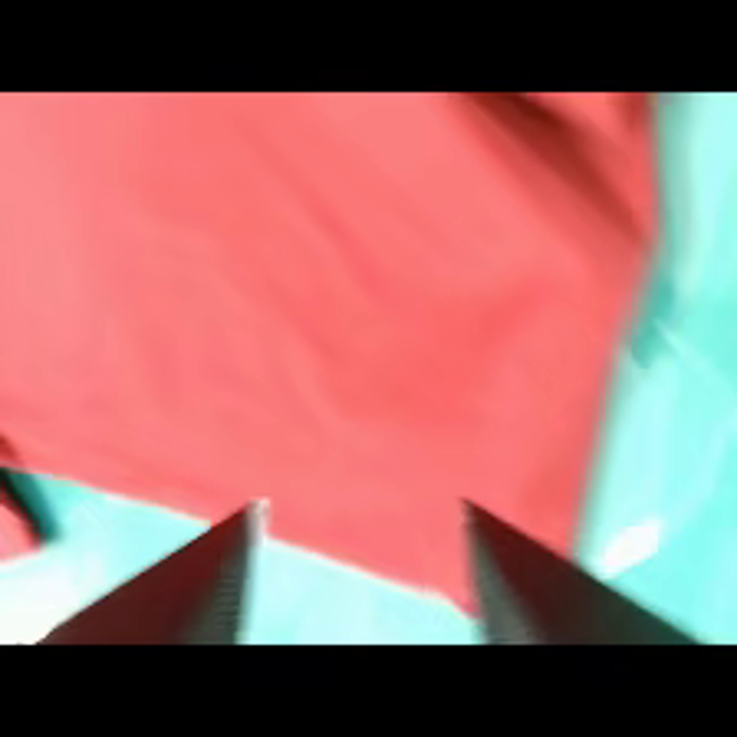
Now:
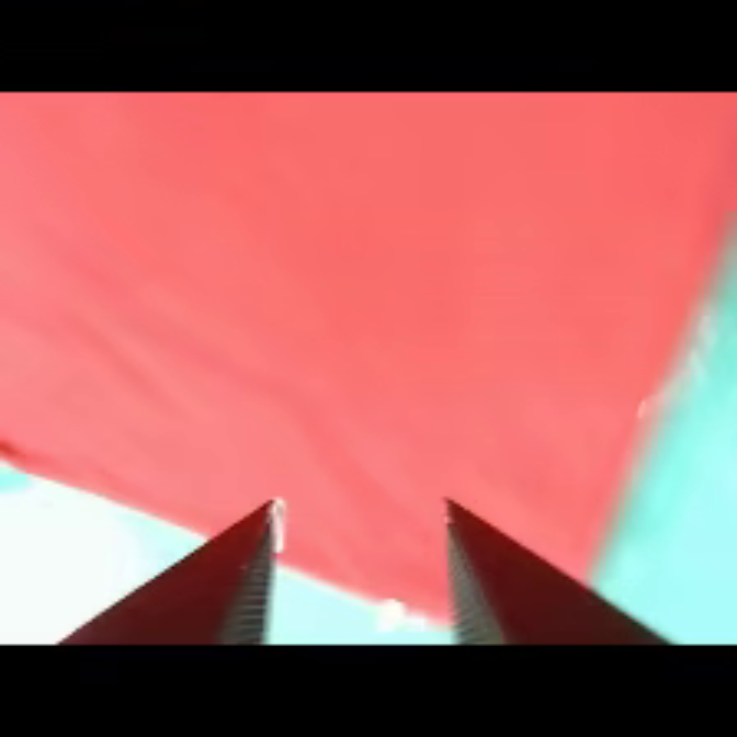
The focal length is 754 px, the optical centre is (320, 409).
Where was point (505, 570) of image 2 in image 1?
on the gripper
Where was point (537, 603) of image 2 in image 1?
on the gripper
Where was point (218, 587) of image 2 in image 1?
on the gripper
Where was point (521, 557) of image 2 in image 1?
on the gripper
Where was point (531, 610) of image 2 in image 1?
on the gripper
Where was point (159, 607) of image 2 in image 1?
on the gripper
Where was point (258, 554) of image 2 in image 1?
on the gripper
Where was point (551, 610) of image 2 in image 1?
on the gripper
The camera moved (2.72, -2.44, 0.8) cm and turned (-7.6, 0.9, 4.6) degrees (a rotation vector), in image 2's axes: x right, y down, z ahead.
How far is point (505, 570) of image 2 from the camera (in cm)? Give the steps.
Same point in image 1: it moves with the camera, so can't triangulate
Estimated depth ≈ 13.1 cm
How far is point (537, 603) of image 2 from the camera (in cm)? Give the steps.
Same point in image 1: it moves with the camera, so can't triangulate
Estimated depth ≈ 11.8 cm
